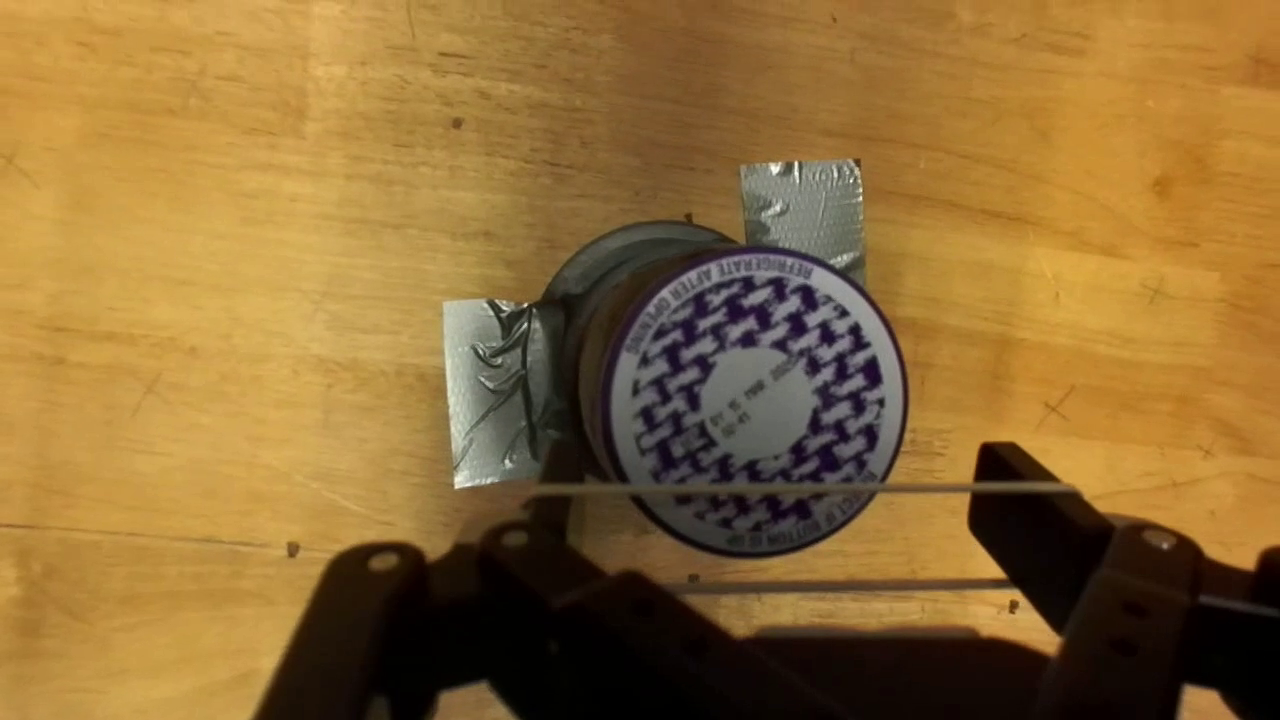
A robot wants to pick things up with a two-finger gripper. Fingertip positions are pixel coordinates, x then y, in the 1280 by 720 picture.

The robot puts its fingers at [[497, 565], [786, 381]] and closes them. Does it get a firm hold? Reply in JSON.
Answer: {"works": false, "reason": "finger_hits_object"}

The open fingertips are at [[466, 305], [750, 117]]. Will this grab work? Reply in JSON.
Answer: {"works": false, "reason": "misses"}

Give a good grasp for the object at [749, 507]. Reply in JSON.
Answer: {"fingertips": [[642, 546], [828, 238]]}

